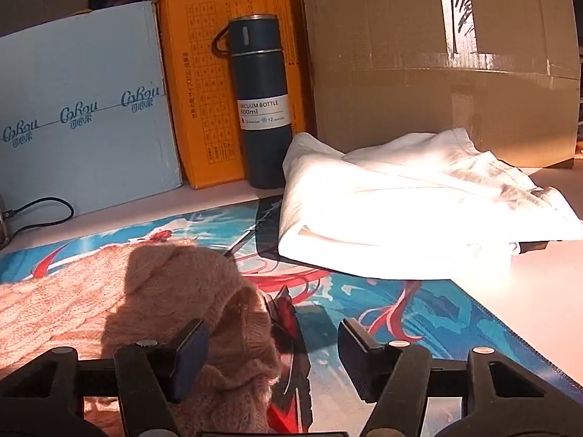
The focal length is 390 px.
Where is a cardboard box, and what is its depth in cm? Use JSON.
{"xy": [437, 64], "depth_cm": 43.9}
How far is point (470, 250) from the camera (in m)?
0.256
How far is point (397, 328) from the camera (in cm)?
22.5
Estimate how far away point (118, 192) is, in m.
0.508
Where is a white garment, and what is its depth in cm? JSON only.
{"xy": [417, 205], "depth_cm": 26.2}
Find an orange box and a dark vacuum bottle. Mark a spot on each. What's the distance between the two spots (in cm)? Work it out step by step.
Orange box: at (204, 80), depth ≈ 47.7 cm
Dark vacuum bottle: at (260, 101), depth ≈ 45.0 cm
Difference across the image ≈ 8.5 cm
Depth difference = 47.7 − 45.0 = 2.7 cm
Total distance = √(difference across the image² + depth difference²) = √(8.5² + 2.7²) = 8.9 cm
